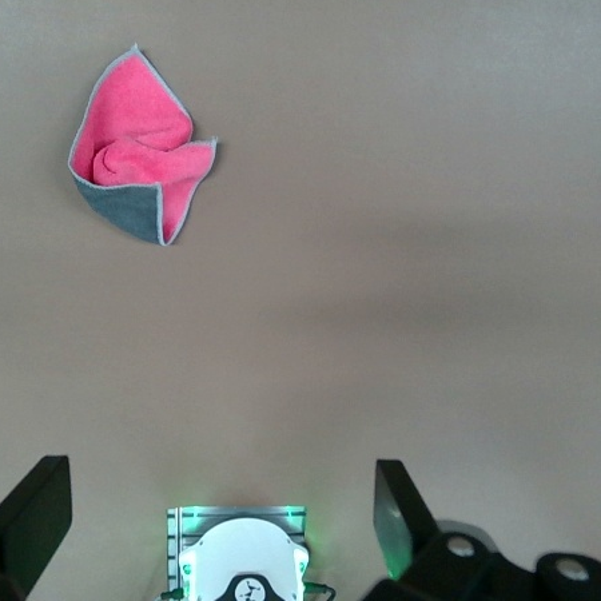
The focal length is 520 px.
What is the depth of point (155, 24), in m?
0.509
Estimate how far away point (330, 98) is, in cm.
54.4
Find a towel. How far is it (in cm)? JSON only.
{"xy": [139, 170], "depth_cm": 51.8}
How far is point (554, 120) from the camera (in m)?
0.568
